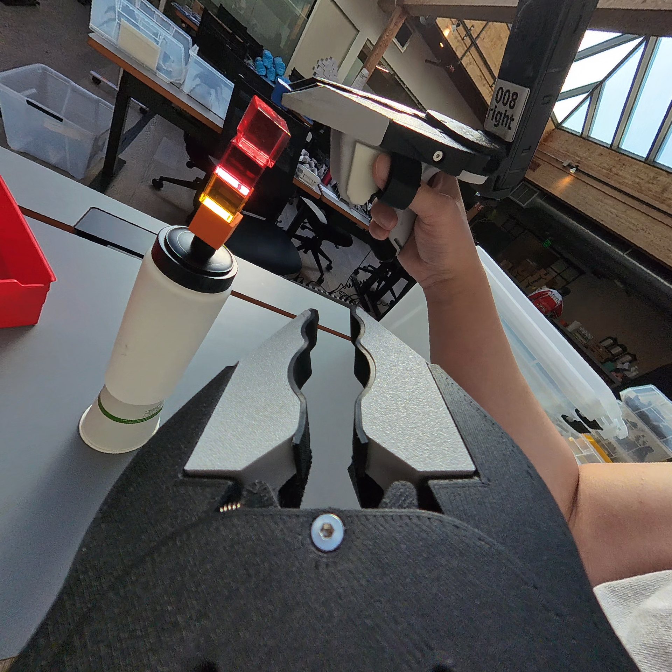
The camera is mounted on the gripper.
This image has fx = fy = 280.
The camera is separated from the surface at 15,12 by 2.474 meters.
The camera is separated from the surface at 36,540 by 0.287 meters.
The camera is separated from the surface at 270,592 by 0.043 meters.
The camera is separated from the surface at 81,284 by 0.484 meters.
The camera is separated from the surface at 502,180 by 0.225 meters.
